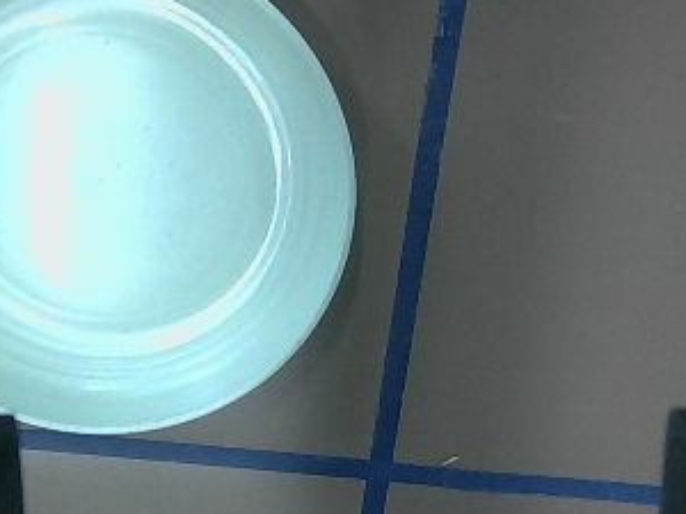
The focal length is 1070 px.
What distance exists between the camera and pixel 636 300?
1.483 ft

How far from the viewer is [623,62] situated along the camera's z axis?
41.4cm

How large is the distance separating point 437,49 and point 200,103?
0.306 feet

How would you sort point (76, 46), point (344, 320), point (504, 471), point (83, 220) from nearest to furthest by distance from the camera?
point (76, 46)
point (83, 220)
point (344, 320)
point (504, 471)

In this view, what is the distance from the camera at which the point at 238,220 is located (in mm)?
419

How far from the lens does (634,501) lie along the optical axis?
48.9cm

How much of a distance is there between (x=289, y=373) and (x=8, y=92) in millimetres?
164

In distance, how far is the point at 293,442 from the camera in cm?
46.8

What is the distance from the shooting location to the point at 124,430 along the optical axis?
1.406 ft

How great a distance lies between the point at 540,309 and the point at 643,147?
0.078 m

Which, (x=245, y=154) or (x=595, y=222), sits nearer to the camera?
(x=245, y=154)

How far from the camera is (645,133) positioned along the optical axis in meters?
0.425

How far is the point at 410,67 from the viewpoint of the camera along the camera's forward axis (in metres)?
0.410

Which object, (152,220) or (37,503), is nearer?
(152,220)

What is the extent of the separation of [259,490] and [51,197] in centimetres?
16.0

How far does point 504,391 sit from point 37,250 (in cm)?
20.3

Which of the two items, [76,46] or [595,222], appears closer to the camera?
[76,46]

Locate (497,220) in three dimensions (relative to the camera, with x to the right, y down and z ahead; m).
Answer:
(0.062, -0.015, 0.436)

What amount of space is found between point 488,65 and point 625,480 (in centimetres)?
19.7

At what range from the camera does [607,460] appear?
0.480m

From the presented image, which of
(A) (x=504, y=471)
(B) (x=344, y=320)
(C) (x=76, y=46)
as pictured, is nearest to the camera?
(C) (x=76, y=46)

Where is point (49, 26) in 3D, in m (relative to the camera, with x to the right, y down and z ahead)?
(-0.109, -0.086, 0.385)

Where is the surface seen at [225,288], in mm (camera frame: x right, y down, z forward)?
(-47, 13, 428)
